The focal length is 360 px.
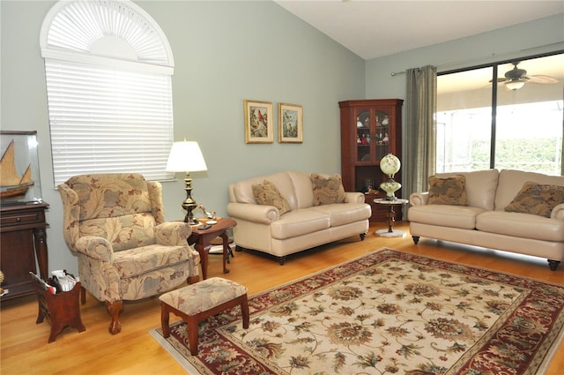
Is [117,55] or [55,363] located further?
[117,55]

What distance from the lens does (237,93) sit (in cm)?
461

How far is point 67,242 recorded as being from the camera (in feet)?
9.30

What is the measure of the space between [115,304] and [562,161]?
5393 millimetres

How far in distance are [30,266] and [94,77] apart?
72.0 inches

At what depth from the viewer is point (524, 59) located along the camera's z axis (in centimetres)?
494

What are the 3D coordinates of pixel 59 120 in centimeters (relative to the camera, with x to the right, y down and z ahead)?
(-206, -62, 330)

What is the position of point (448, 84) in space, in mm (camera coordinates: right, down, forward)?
(2704, -1670, 5766)

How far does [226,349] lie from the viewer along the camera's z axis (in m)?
2.20

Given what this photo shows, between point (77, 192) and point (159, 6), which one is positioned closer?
point (77, 192)

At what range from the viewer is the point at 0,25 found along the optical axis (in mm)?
2963

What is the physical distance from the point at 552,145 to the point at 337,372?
4.66m

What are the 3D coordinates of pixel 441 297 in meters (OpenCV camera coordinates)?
(1.30, 0.89, 2.89)

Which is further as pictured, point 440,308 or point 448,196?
point 448,196

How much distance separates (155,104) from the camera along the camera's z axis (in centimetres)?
391

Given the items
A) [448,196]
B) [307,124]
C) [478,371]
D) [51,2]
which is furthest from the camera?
[307,124]

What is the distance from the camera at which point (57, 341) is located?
236 cm

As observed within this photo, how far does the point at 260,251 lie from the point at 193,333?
6.73 ft

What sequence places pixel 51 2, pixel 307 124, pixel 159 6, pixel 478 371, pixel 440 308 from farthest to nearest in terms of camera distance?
pixel 307 124, pixel 159 6, pixel 51 2, pixel 440 308, pixel 478 371

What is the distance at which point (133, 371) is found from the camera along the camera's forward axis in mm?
2012

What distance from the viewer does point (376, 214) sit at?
600cm

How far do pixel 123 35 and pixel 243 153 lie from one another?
1.91 metres

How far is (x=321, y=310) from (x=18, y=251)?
8.13ft
